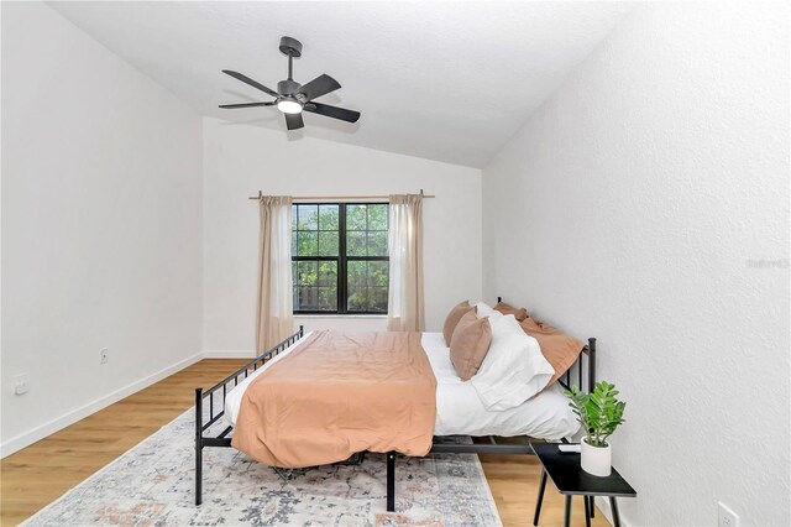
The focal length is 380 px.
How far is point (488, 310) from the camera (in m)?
3.138
